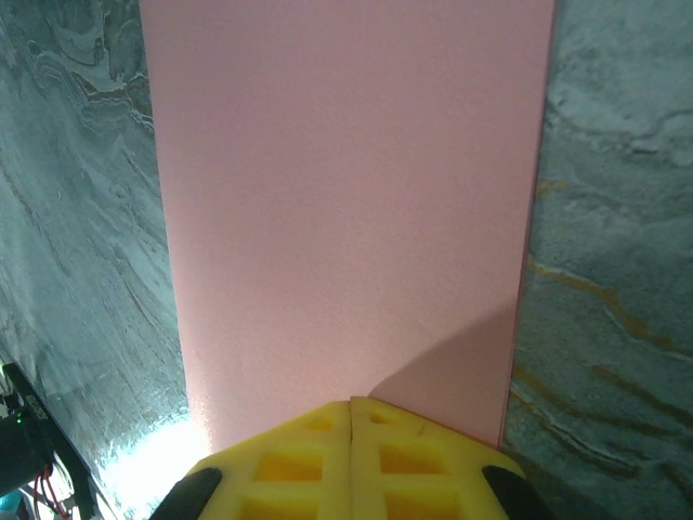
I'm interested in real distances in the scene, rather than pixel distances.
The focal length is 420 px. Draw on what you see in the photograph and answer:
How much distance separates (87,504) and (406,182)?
40.7cm

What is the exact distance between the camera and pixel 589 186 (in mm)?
54

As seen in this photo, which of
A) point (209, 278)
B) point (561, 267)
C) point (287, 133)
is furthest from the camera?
point (209, 278)

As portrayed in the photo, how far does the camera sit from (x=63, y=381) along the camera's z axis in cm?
29.7

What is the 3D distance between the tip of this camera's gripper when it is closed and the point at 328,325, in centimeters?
2.2

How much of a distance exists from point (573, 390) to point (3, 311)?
19.60 inches

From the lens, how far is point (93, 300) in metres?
0.20

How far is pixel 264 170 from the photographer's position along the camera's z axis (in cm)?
9.5

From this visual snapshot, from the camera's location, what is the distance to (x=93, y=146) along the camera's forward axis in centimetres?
15.8

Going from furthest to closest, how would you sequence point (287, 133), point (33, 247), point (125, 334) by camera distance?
point (33, 247), point (125, 334), point (287, 133)

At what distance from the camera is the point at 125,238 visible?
6.26 inches

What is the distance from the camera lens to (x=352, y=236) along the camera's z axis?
83 millimetres

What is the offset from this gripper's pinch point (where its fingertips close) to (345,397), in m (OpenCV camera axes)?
(-0.002, -0.004, 0.003)

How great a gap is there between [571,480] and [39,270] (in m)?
0.30

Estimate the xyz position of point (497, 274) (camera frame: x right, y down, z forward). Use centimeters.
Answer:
(2.3, 0.2, 6.5)

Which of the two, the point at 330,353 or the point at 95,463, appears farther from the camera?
the point at 95,463

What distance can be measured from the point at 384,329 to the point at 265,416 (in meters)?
0.06

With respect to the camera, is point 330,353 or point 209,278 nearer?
point 330,353

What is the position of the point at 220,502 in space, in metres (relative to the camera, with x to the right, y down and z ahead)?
(-0.017, 0.032, 0.055)

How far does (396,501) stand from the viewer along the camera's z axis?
5.7 cm

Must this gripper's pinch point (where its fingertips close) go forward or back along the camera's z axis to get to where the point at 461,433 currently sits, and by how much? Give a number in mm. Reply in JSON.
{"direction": "back", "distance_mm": 17}

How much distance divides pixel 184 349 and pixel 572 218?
0.430 ft

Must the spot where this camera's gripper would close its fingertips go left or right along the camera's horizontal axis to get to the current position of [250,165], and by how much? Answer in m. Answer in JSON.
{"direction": "left", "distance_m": 0.024}

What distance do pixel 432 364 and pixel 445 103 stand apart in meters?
0.04

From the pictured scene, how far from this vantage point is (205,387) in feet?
0.47

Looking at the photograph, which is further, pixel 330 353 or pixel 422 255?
pixel 330 353

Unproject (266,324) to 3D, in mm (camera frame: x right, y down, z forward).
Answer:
(-21, 17, 109)
